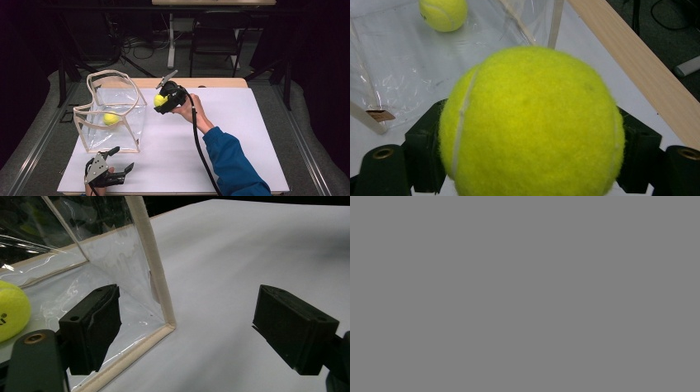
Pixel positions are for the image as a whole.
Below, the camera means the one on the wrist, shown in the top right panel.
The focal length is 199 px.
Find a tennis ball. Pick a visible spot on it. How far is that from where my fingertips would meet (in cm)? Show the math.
Where the fingertips would meet: pixel (521, 110), depth ≈ 11.2 cm
Tennis ball: pixel (532, 127), depth ≈ 5.4 cm
Ahead = object depth - fingertip depth = 5.4 - 11.2 = -5.8 cm
Right of the fingertips ≈ -0.2 cm
Down from the fingertips ≈ 0.1 cm
Distance = √(ahead² + right² + down²) = √((-5.8)² + (-0.2)² + 0.1²) = 5.8 cm
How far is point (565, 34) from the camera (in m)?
0.33
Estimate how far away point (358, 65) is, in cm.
27.7
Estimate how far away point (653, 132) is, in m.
0.07
